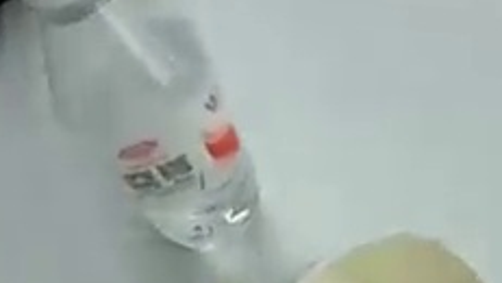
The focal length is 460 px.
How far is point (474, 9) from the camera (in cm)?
29.3
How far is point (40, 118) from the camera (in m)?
0.322
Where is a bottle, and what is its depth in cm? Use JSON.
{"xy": [131, 77], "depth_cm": 13.2}
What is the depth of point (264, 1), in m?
0.339
